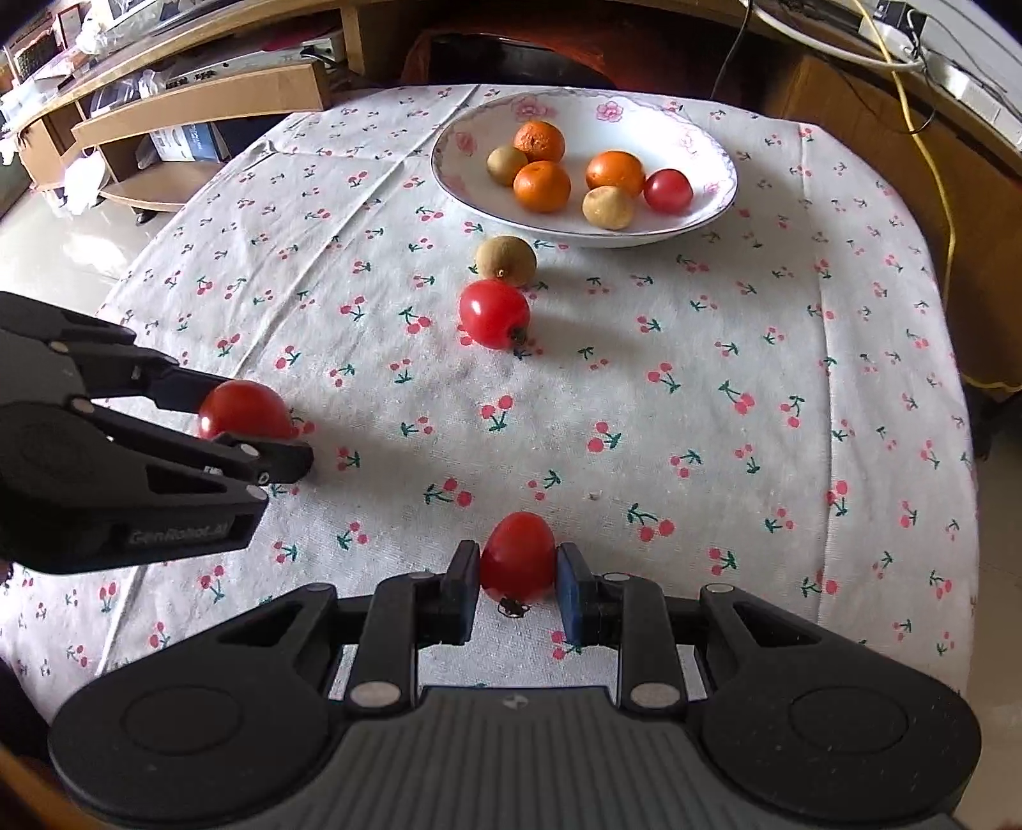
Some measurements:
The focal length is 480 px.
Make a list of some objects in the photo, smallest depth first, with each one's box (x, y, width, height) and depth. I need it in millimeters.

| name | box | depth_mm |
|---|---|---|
| brown round fruit | [475, 236, 62, 51] | 218 |
| brown round fruit | [582, 186, 52, 44] | 226 |
| small orange tangerine | [586, 150, 59, 48] | 231 |
| small orange tangerine | [513, 161, 58, 52] | 234 |
| brown round fruit | [486, 145, 43, 42] | 249 |
| small orange tangerine | [512, 120, 53, 42] | 251 |
| white floral bowl | [431, 88, 306, 160] | 288 |

